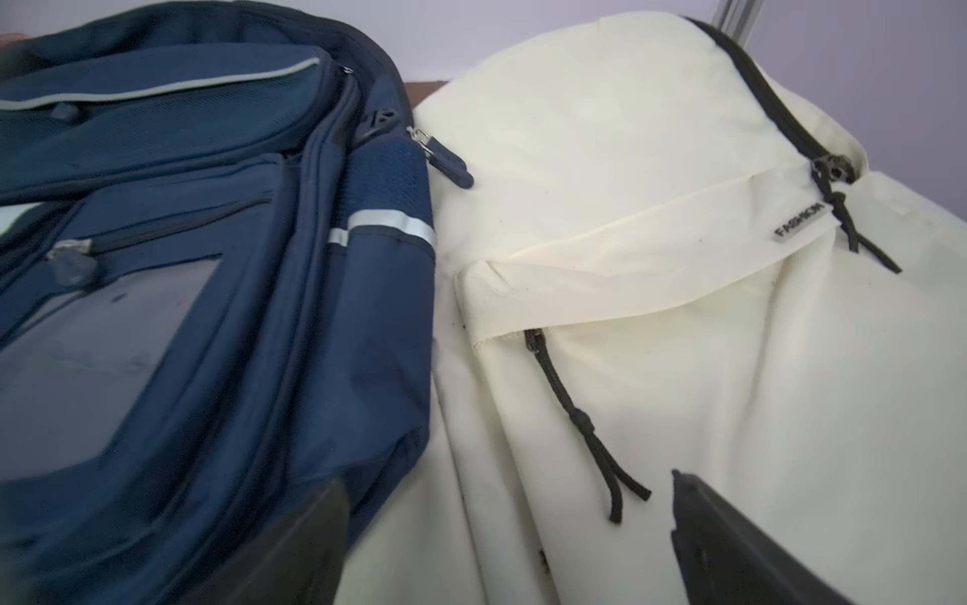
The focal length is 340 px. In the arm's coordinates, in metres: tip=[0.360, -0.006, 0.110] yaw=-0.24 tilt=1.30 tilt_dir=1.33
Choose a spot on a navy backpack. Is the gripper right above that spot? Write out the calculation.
Navy backpack: at (193, 244)
Spot straight below the gripper: (477, 569)
Offset right in the image ~ -0.152 m
Offset up in the image ~ 0.111 m
Image right, in the arm's axes = (cos(yaw), sin(yaw)) = (cos(-0.24), sin(-0.24)) = (0.971, -0.238)
Image up, in the arm's axes = (-sin(yaw), cos(yaw)) = (0.238, 0.971)
Move = offset right * image right + offset up * image up = -0.152 * (0.971, -0.238) + 0.111 * (0.238, 0.971) = (-0.121, 0.144) m
Goal = tip + move = (0.360, -0.006) + (-0.121, 0.144) = (0.239, 0.138) m
Length of the move = sqrt((-0.121)**2 + 0.144**2) = 0.188 m
Lined up (within 0.02 m)? 0.188 >= 0.02, so no
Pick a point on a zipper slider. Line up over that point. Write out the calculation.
Zipper slider: at (444, 160)
Spot straight below the gripper: (477, 569)
Offset right in the image ~ -0.028 m
Offset up in the image ~ 0.200 m
Image right, in the arm's axes = (cos(yaw), sin(yaw)) = (cos(-0.24), sin(-0.24)) = (0.971, -0.238)
Image up, in the arm's axes = (-sin(yaw), cos(yaw)) = (0.238, 0.971)
Move = offset right * image right + offset up * image up = -0.028 * (0.971, -0.238) + 0.200 * (0.238, 0.971) = (0.020, 0.201) m
Goal = tip + move = (0.360, -0.006) + (0.020, 0.201) = (0.380, 0.195) m
Length of the move = sqrt(0.020**2 + 0.201**2) = 0.202 m
Lined up to begin with (within 0.02 m)? 0.202 >= 0.02, so no
